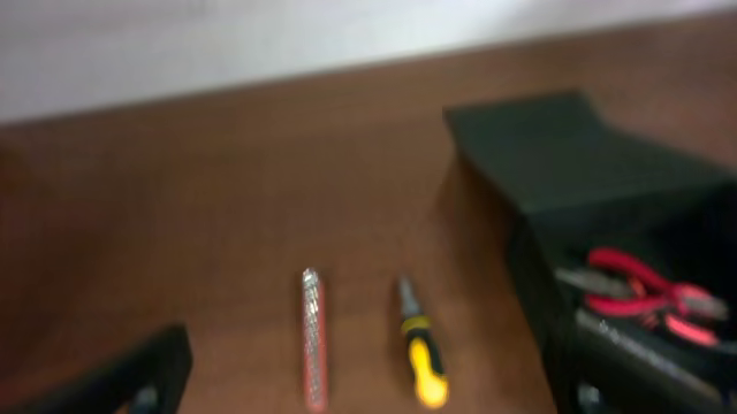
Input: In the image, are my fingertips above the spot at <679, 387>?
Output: Yes.
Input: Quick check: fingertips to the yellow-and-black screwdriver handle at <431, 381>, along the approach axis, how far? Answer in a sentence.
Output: Moving straight along its axis, the tool tip reaches the level of the yellow-and-black screwdriver handle at <431, 381> after 0.133 m.
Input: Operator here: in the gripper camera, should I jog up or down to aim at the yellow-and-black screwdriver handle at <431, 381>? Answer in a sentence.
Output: In this camera frame, the fingers aim at the yellow-and-black screwdriver handle at <431, 381> once they move down.
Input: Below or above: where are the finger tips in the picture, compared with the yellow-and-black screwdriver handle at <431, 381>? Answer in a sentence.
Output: In the picture, the finger tips are above the yellow-and-black screwdriver handle at <431, 381>.
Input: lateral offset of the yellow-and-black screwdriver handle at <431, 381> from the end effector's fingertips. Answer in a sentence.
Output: The lateral move that lines the hand up with the yellow-and-black screwdriver handle at <431, 381> is 0.049 m right.
